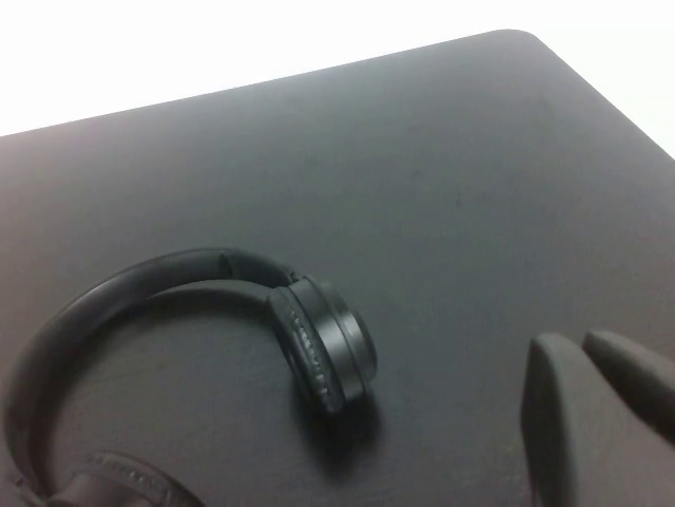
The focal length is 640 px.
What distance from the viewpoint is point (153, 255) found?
446 mm

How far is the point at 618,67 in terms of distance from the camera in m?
0.566

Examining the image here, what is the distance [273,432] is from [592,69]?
0.440 meters

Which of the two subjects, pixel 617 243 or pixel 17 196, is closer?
pixel 617 243

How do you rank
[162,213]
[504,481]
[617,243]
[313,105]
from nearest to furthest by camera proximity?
[504,481] < [617,243] < [162,213] < [313,105]

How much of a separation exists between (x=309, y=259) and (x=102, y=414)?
0.518 feet

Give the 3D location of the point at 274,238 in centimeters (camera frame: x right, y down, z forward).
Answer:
(-3.8, -1.6, 44.4)

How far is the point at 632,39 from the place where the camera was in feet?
1.917

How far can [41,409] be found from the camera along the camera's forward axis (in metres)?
0.357

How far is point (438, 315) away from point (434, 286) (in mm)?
23

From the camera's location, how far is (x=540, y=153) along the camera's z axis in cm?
48.1

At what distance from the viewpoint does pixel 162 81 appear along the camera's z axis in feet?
2.031

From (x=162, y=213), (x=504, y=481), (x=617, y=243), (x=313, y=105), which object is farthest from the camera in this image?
(x=313, y=105)

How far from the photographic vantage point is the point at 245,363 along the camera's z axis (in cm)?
36.6

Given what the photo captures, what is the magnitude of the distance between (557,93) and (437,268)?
0.764 ft

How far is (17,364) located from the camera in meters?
0.358

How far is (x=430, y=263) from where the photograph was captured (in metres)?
0.409

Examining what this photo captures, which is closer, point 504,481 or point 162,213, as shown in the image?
point 504,481

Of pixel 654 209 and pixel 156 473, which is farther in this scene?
pixel 654 209

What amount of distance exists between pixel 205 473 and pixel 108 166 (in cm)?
31.0

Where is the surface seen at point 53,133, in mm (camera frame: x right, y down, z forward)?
(-253, -117, 590)

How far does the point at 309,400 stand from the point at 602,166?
0.938ft

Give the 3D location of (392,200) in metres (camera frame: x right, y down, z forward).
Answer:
(0.046, -0.044, 0.460)
